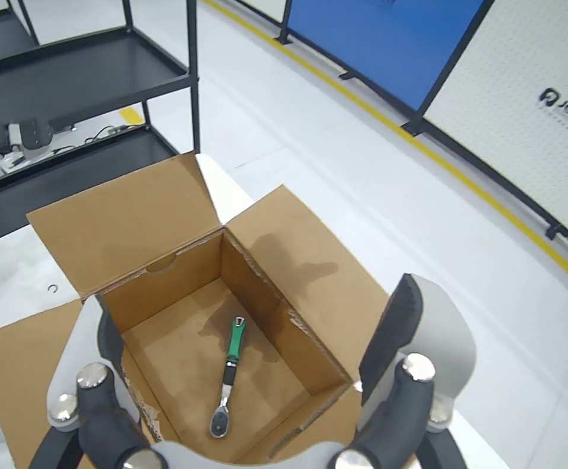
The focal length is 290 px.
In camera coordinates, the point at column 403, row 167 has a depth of 200 cm.
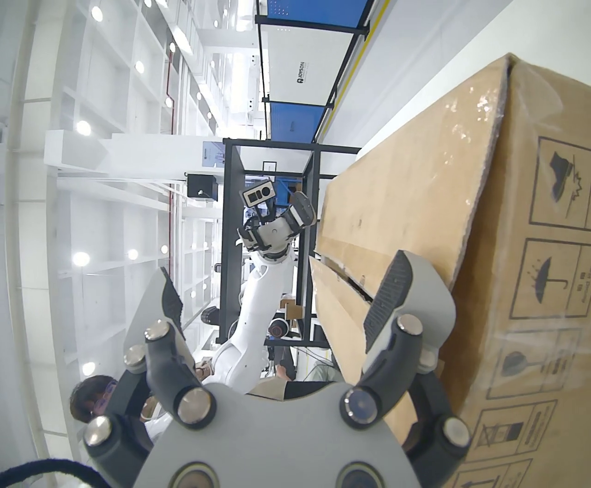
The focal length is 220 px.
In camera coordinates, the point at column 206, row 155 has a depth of 330 cm.
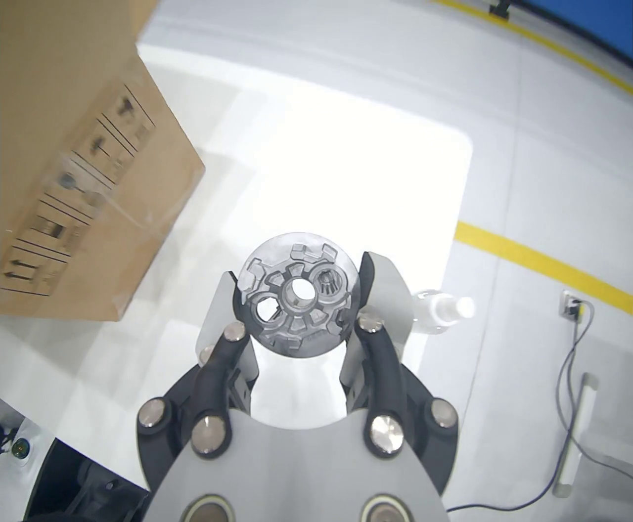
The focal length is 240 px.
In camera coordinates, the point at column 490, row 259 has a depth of 97 cm.
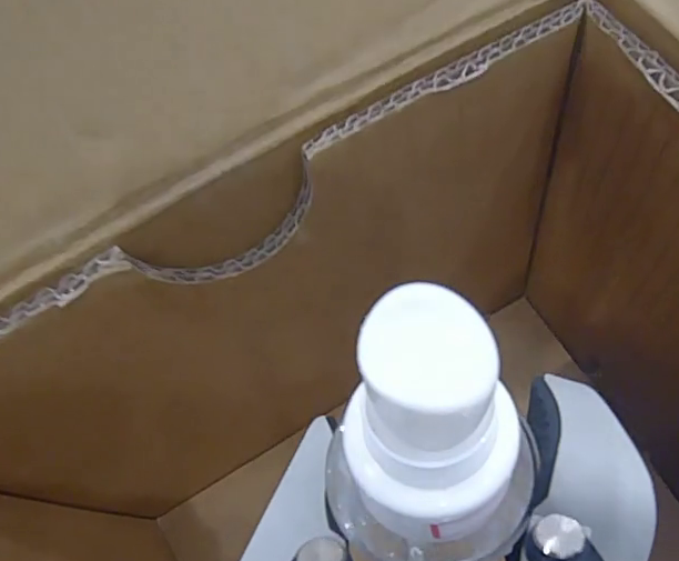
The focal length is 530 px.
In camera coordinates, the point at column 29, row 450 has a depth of 17 cm.
